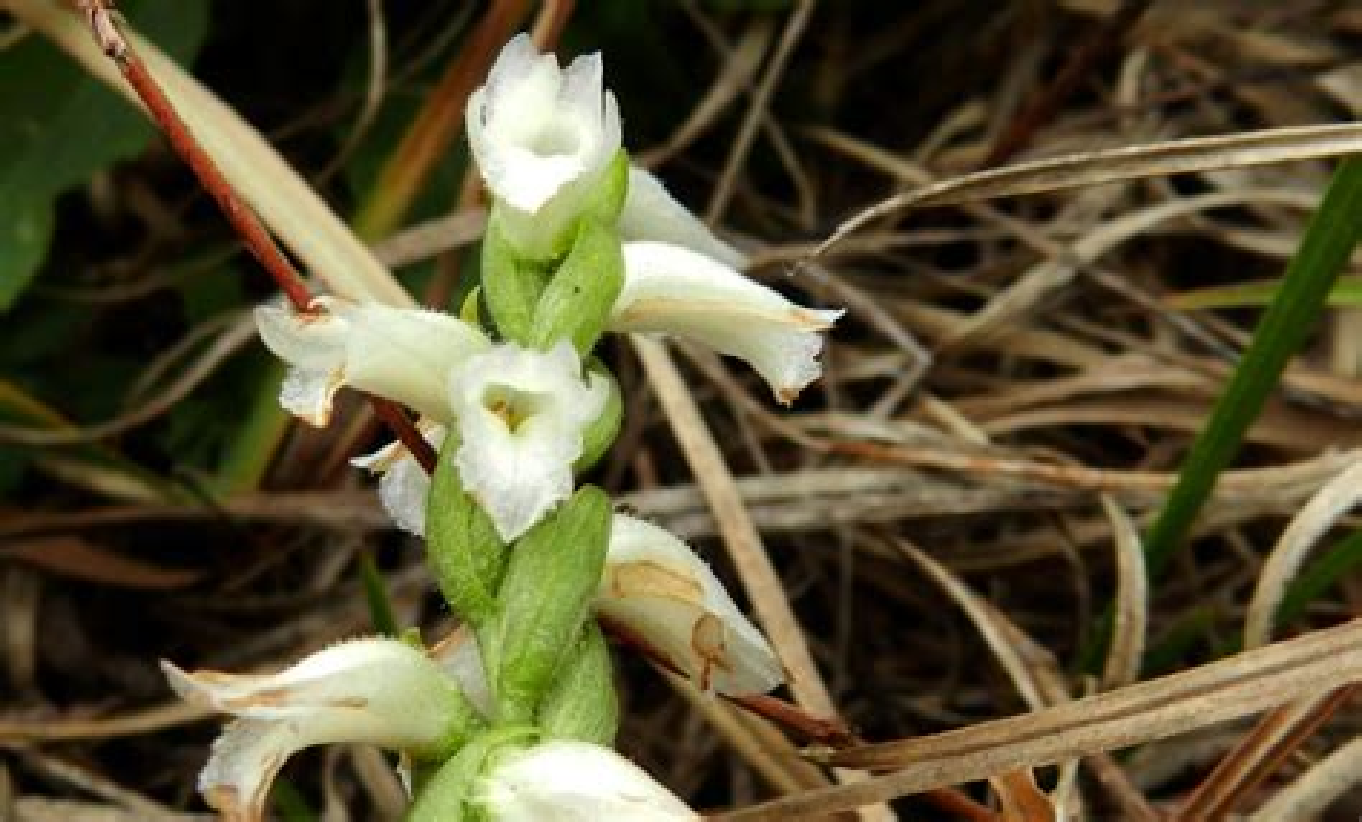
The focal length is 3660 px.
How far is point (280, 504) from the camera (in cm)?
20.9
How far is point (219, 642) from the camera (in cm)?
21.3
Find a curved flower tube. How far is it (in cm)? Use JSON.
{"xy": [366, 354], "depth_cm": 14.0}
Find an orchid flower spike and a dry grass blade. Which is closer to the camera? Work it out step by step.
Orchid flower spike: at (656, 619), depth: about 14.6 cm
Dry grass blade: at (1124, 602), depth: about 19.0 cm
Depths: 14.6 < 19.0
Answer: orchid flower spike
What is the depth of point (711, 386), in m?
0.219
